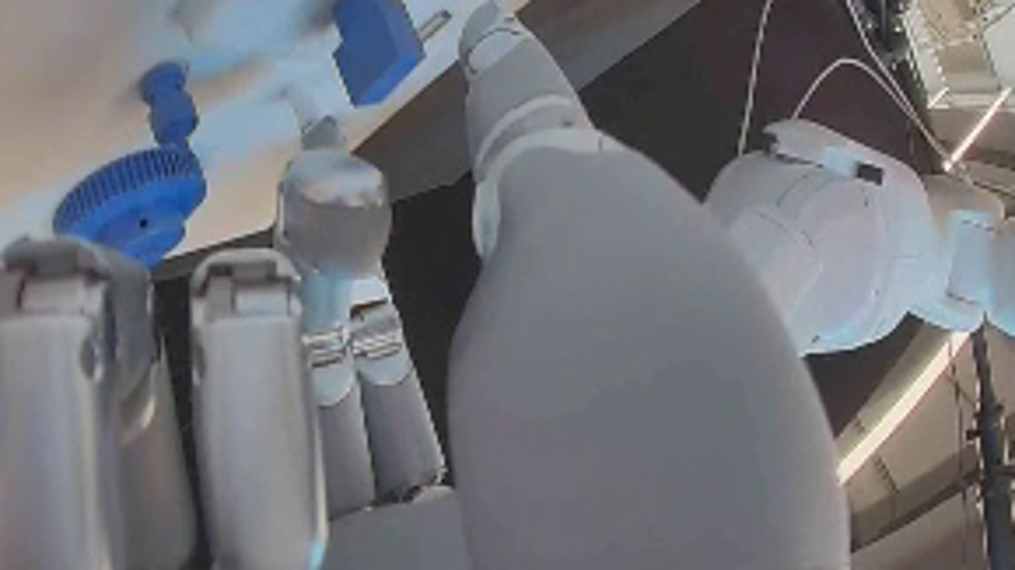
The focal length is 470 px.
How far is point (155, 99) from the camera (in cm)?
11.6
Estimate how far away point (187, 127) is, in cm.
12.0
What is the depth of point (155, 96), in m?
0.116
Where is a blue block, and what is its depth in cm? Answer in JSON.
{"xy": [376, 54], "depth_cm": 12.4}
